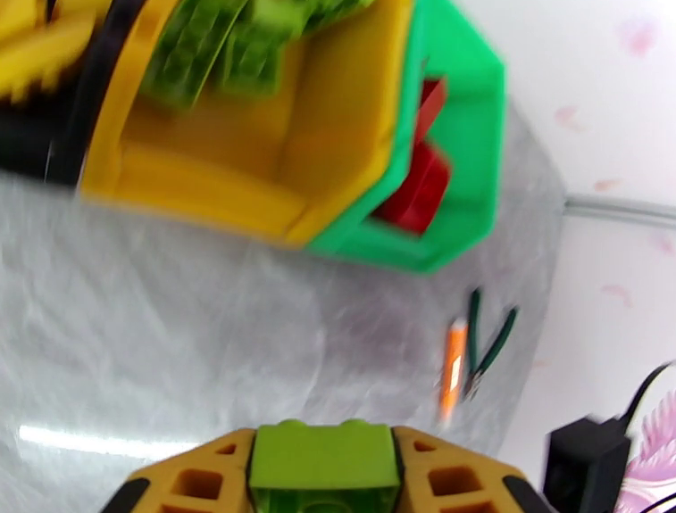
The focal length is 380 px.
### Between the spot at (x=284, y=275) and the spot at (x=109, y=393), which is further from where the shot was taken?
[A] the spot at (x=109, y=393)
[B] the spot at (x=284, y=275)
B

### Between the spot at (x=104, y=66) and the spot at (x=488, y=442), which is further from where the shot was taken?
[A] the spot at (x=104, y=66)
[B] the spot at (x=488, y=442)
B

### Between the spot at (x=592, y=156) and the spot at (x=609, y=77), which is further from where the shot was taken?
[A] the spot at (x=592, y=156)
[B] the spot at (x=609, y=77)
A

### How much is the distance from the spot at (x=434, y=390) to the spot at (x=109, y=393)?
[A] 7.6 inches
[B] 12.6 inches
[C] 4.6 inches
B

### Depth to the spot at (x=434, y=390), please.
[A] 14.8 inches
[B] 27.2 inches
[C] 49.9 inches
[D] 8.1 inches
A

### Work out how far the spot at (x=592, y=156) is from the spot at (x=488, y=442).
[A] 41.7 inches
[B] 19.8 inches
B

